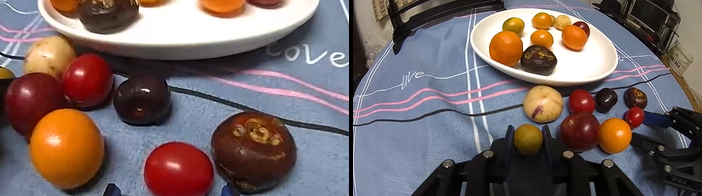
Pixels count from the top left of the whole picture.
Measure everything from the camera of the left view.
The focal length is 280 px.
Is the dark plum at pixel (142, 100)'s width under 80 mm? True or false?
Answer: True.
Of the two, the small red tomato at pixel (178, 174) and the pale round fruit at pixel (50, 56), which one is farther back?
Answer: The pale round fruit.
Tell me how far into the scene the dark plum at pixel (142, 100) sits, measured from the camera. Give it in millimetres.
Answer: 145 mm.
